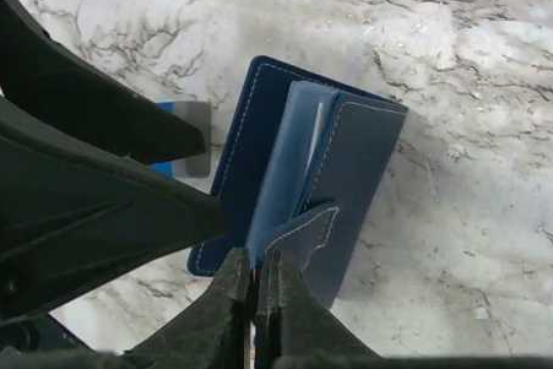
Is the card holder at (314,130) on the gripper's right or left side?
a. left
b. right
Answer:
b.
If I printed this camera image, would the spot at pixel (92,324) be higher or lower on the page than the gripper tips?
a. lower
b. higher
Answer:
a.
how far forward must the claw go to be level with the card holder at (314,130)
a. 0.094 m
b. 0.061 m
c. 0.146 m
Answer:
b.
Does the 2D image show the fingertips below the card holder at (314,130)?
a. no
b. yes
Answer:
b.
